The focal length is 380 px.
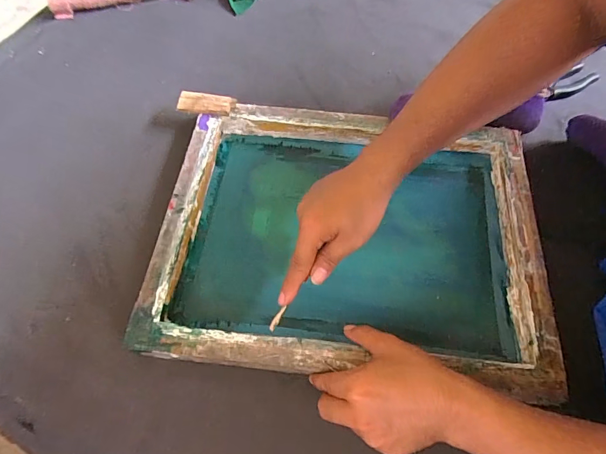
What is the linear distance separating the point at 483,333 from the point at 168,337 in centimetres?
35.7

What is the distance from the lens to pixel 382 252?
0.497 meters

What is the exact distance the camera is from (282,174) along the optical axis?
0.554m

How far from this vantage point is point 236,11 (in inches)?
27.64

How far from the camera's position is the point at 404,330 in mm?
464

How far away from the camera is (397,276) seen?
19.06 inches

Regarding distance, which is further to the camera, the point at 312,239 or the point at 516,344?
the point at 516,344

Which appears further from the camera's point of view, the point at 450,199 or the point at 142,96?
the point at 142,96

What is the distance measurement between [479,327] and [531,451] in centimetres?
17.1

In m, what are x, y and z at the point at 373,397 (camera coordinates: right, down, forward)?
(0.062, 0.150, 0.335)

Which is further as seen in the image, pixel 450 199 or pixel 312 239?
pixel 450 199

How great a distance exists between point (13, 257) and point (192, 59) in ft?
1.329

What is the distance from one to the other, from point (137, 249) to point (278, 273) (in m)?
0.194

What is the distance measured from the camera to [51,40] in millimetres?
651

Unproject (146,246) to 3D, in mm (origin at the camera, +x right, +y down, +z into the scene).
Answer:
(-211, 26, 514)

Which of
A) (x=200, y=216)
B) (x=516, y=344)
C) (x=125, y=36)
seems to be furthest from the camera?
(x=125, y=36)

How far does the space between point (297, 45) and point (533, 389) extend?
605 mm

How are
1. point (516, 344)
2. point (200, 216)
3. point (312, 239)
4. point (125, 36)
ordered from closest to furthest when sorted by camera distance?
1. point (312, 239)
2. point (516, 344)
3. point (200, 216)
4. point (125, 36)

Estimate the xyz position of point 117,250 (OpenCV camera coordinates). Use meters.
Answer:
(-0.246, 0.032, 0.507)

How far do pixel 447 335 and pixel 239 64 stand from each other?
527 millimetres

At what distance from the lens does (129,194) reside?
0.556m

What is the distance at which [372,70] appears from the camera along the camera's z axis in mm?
661

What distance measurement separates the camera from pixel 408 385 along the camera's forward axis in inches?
13.35
